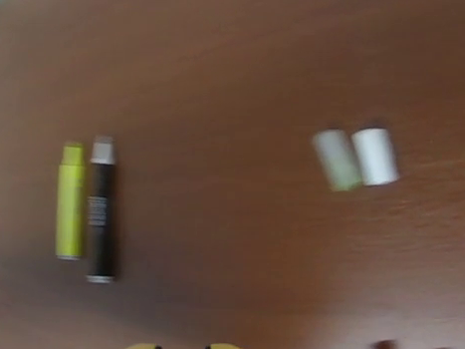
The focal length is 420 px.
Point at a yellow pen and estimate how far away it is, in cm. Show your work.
Location: (72, 170)
Endpoints: (69, 259), (73, 143)
Size in pixels = √((73 − 69)² + (259 − 143)²) = 116 px
Actual size ≈ 12.1 cm
Distance from the camera = focal length × actual size / size in pixels = 420 × 12.1 / 116 = 43.8 cm
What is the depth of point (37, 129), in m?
0.515
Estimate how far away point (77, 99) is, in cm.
45.9
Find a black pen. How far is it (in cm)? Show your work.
Location: (102, 194)
Endpoints: (101, 282), (103, 137)
Size in pixels = √((103 − 101)² + (282 − 137)²) = 145 px
Actual size ≈ 14.2 cm
Distance from the camera = focal length × actual size / size in pixels = 420 × 14.2 / 145 = 41.1 cm
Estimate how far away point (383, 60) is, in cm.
24.3
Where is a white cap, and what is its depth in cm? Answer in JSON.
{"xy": [372, 142], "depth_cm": 23.6}
